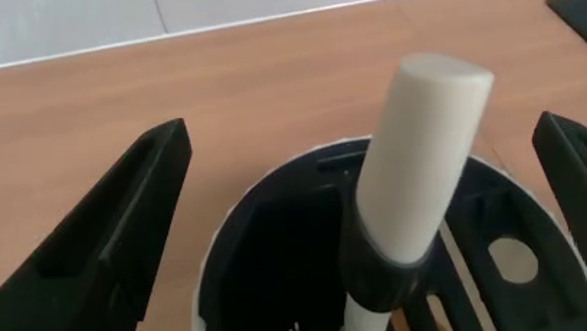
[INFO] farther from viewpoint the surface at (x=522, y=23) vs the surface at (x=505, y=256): The surface at (x=522, y=23)
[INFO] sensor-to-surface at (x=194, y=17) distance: 623 mm
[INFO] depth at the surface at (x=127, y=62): 576 mm
